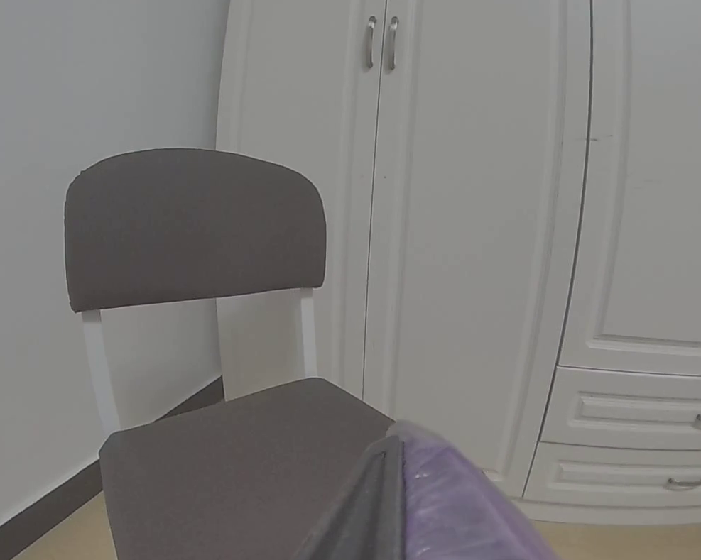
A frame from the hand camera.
Query: what depth is the surface at (279, 531) at
1. 16cm 2. 32cm 3. 129cm 4. 64cm
Result: 2.
Query: Where along the depth axis is the surface at (164, 243), counting from the camera?
1. 28cm 2. 46cm 3. 75cm
Result: 2.
Query: ok so the surface at (177, 89) and the surface at (619, 118), which one is further away from the camera in this shot
1. the surface at (177, 89) 2. the surface at (619, 118)
Result: 1.
Query: Find the depth of the surface at (150, 42).
1. 79cm 2. 54cm 3. 172cm 4. 117cm
Result: 1.
Query: What depth does the camera see the surface at (426, 42) at?
1. 127cm 2. 60cm
Result: 2.
Query: Judge whether the surface at (562, 409) lies more than 40cm away from the camera.
1. No 2. Yes
Result: 2.
Query: For the log: distance between the surface at (426, 42) and the surface at (562, 409)?
1. 54cm 2. 78cm
Result: 2.
